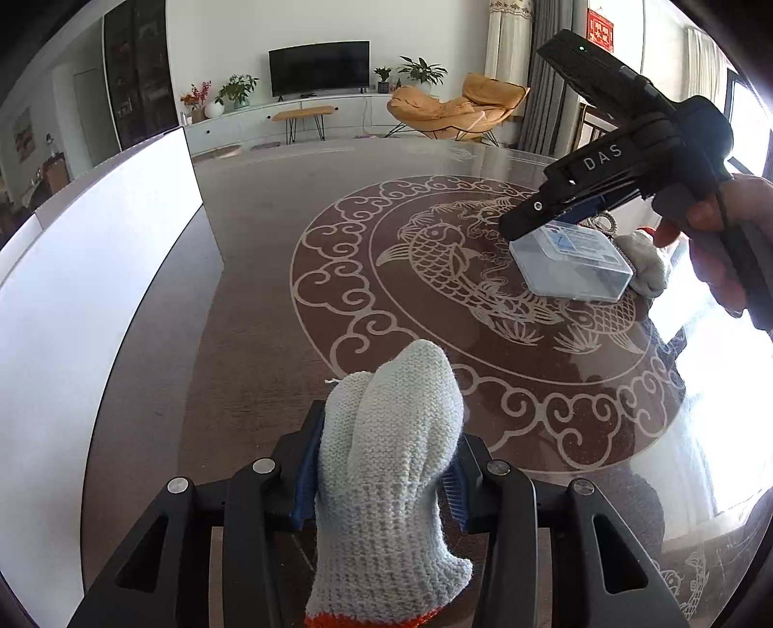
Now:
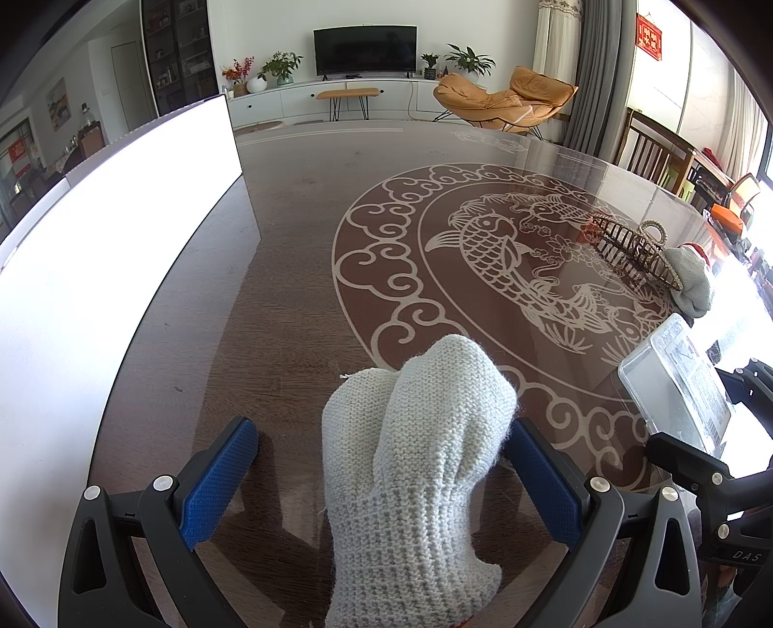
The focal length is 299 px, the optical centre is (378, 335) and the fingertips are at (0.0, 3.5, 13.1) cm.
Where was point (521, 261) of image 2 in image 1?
[469, 265]
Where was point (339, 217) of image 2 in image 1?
[295, 240]
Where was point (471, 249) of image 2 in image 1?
[420, 260]
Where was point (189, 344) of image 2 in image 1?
[165, 370]
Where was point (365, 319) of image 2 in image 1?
[323, 334]
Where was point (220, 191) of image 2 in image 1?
[183, 222]
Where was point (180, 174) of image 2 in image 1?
[146, 209]
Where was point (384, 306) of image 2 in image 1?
[340, 320]
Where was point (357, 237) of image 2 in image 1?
[312, 259]
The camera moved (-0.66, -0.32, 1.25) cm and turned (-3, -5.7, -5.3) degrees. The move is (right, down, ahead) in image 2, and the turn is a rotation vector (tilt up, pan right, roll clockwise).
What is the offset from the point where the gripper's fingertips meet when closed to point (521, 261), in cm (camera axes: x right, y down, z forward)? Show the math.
Same point in image 1: (469, 265)
Lens distortion: too large to triangulate
Depth by eye ≈ 17.9 cm
Right of the camera ≈ 9.6 cm
Down from the camera ≈ -4.9 cm
From the fingertips = (right, down, depth) - fingertips = (9.6, -4.9, 17.9) - (0.0, 3.5, 13.1) = (9.6, -8.4, 4.8) cm
If I closed now, would that point be between the fingertips? no
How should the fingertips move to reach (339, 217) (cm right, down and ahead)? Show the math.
Same point in image 1: (295, 240)
Lens distortion: small
Without the rotation = (295, 240) rotated by (3, 5.7, 5.3) degrees = (335, 219)
Disparity in x = 335 - 339 = -4 px, too small to triangulate
Depth by eye ≈ 20.9 cm
Right of the camera ≈ -2.9 cm
Down from the camera ≈ -8.8 cm
From the fingertips = (right, down, depth) - fingertips = (-2.9, -8.8, 20.9) - (0.0, 3.5, 13.1) = (-2.9, -12.3, 7.8) cm
If I closed now, would that point be between the fingertips? no
